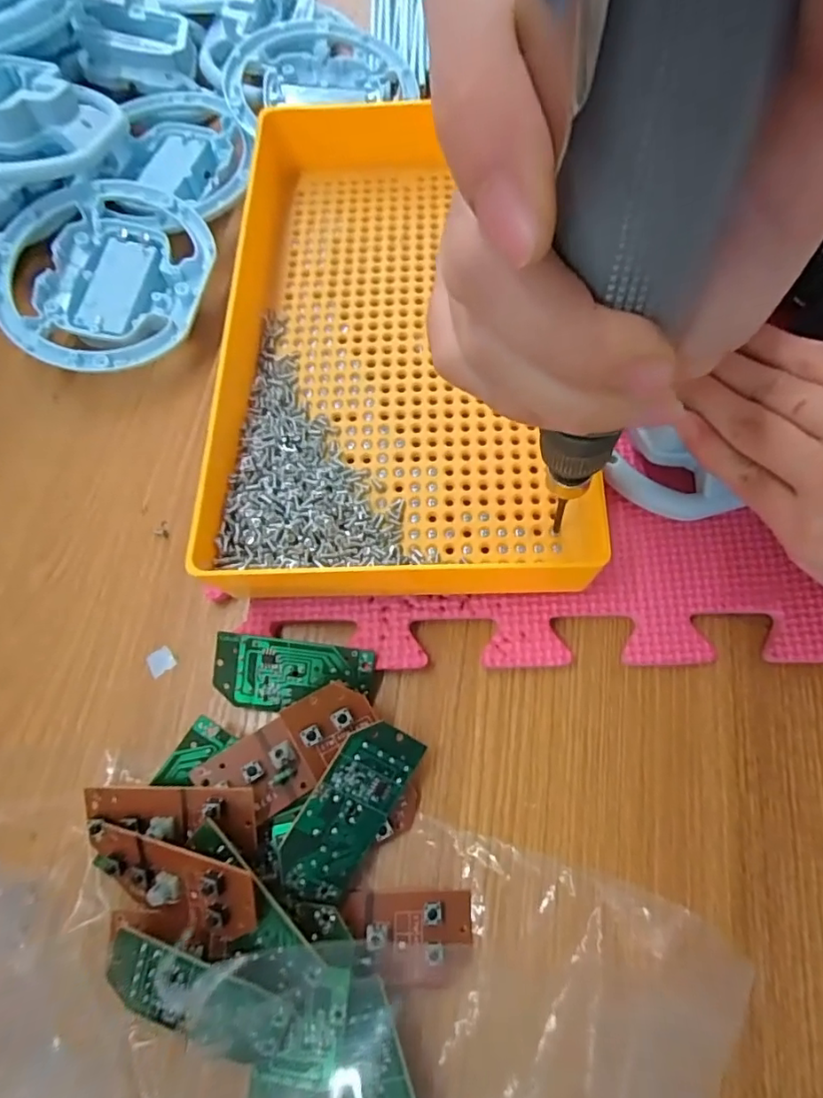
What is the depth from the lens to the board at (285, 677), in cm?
21.7
